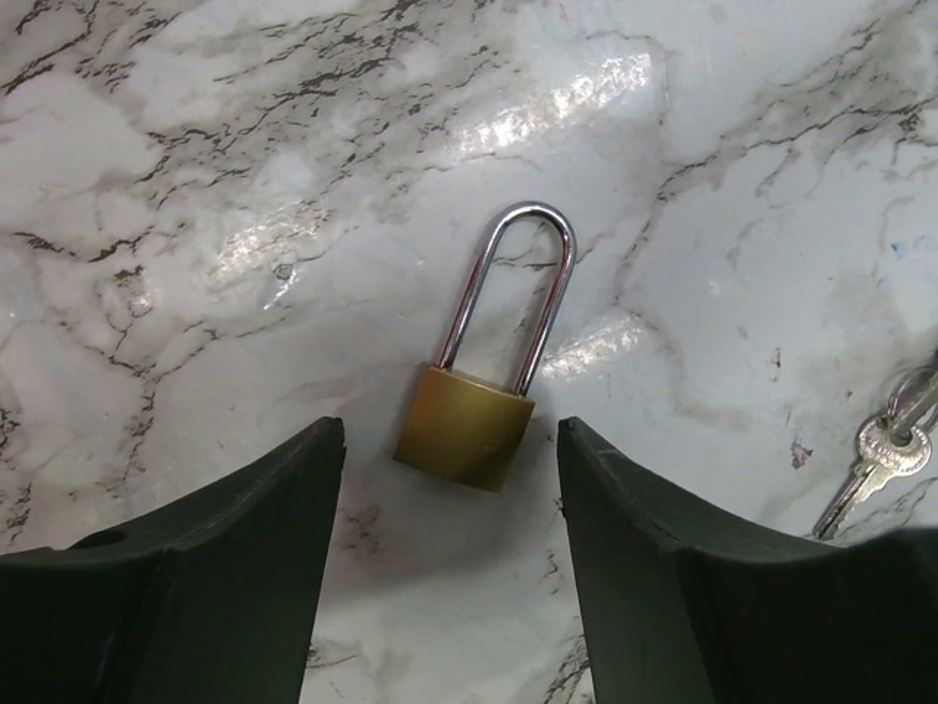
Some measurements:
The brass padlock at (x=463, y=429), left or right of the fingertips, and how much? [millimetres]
right: 4 mm
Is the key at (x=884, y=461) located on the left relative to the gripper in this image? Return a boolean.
false
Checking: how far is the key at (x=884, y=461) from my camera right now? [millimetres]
171 mm
